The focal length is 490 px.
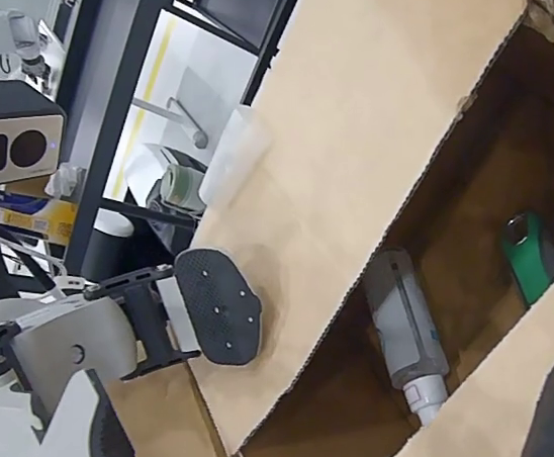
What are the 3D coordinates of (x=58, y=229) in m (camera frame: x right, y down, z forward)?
(-0.302, 0.008, 0.753)

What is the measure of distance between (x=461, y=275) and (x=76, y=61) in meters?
0.785

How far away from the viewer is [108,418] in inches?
3.98

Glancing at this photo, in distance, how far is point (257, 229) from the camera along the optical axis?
0.242 metres

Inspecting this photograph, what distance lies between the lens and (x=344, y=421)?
0.285 metres

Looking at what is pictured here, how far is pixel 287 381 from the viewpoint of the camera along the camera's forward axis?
8.39 inches

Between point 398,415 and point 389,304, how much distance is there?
0.249 feet

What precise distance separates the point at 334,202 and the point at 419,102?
5.1 cm

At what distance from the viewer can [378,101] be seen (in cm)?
18.6

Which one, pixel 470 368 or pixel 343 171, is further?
pixel 470 368

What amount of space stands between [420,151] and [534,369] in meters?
0.081

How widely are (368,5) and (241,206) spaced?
109 mm

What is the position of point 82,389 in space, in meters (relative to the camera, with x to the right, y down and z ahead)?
(-0.041, 0.035, 0.108)

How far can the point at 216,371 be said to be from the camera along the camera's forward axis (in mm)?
255

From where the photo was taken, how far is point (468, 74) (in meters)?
0.153

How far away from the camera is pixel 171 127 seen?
2.318m

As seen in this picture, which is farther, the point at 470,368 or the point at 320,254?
the point at 470,368

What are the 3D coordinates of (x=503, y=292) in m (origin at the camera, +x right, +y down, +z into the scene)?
(0.142, 0.041, 0.290)

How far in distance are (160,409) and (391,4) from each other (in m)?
0.225

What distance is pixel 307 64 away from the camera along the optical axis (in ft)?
0.746
